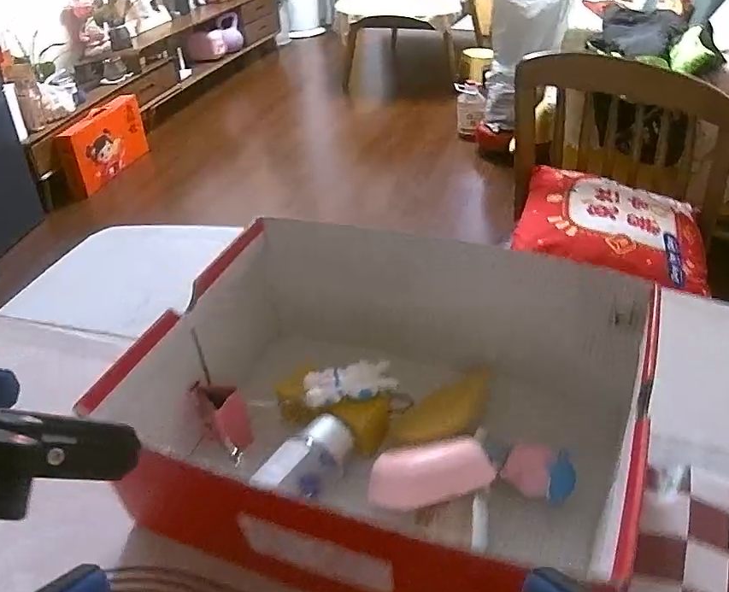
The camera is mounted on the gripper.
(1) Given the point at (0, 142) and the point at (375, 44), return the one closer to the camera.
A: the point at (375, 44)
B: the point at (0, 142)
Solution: B
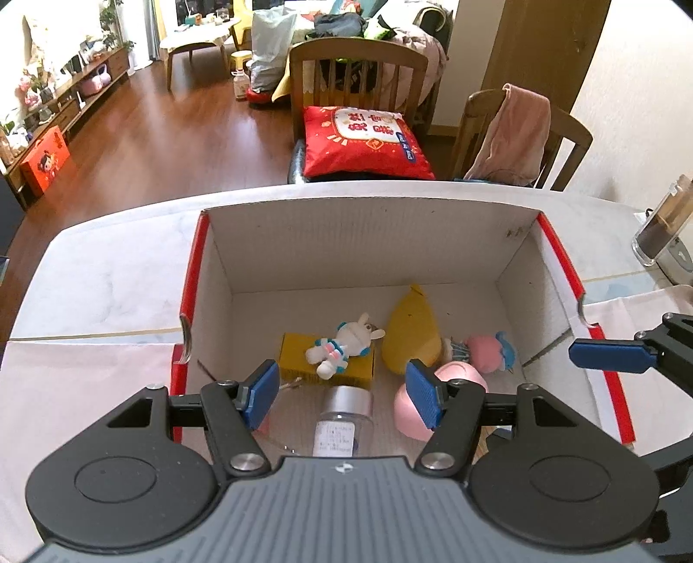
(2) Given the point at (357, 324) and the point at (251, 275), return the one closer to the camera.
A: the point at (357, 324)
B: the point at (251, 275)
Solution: A
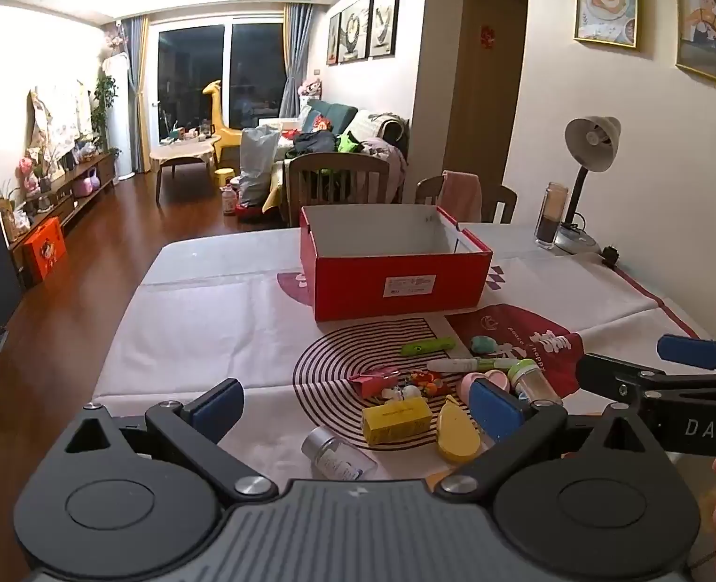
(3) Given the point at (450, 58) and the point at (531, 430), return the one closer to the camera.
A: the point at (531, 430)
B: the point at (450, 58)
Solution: A
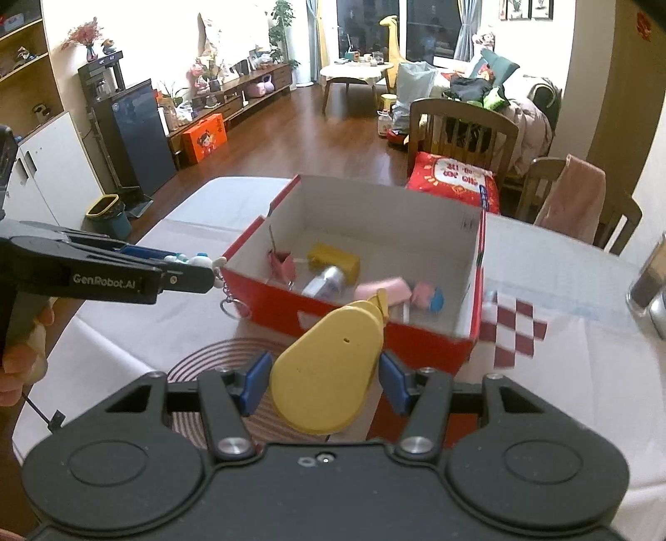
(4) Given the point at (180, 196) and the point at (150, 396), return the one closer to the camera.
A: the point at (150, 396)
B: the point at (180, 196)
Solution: A
